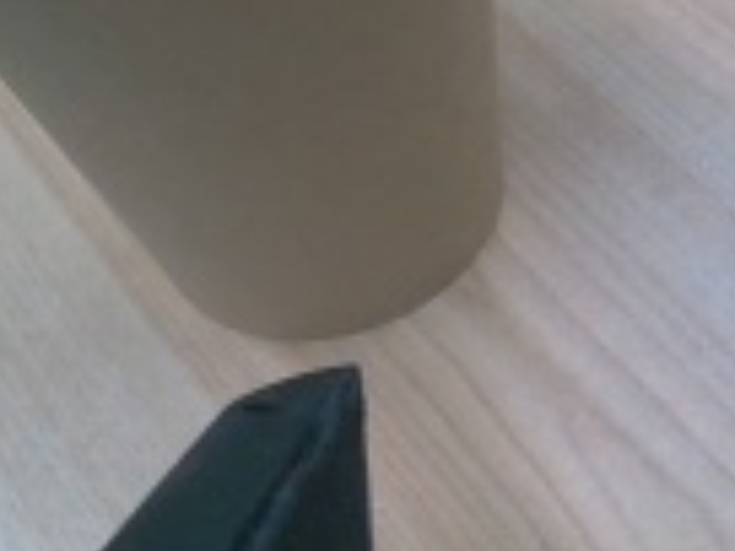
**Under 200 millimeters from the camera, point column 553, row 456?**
Yes

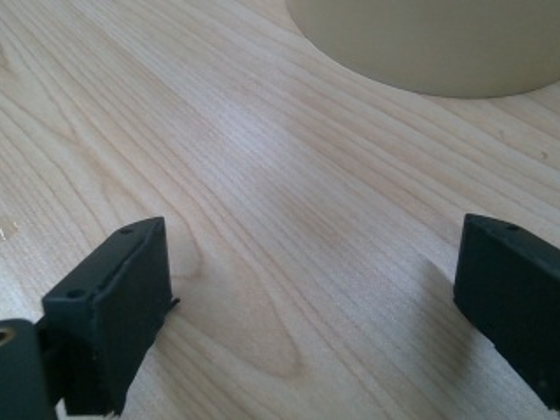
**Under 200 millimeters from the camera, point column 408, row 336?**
Yes

